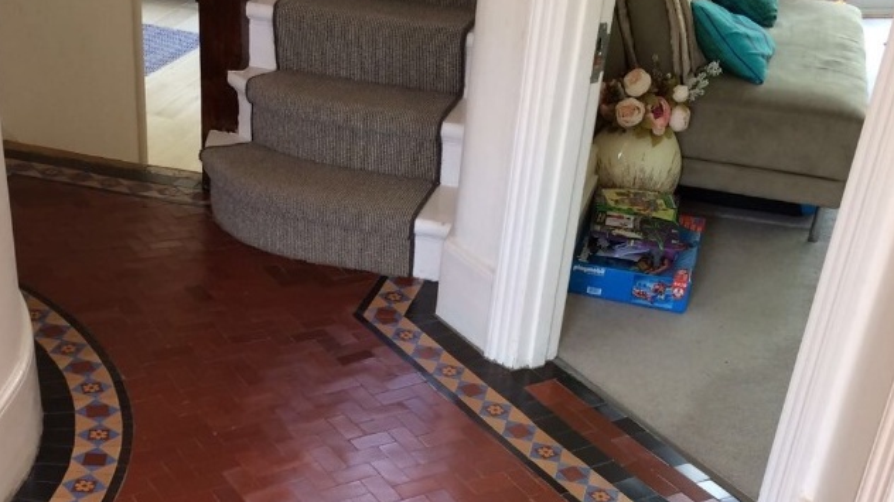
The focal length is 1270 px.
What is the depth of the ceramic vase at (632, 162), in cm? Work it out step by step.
Edges: (596, 162), (681, 162)
Real size ≈ 34.3 cm
Size in the image = 681 - 596 = 85 px
Depth = focal length · real size / size in the image = 1270 · 34.3 / 85 = 512.5 cm
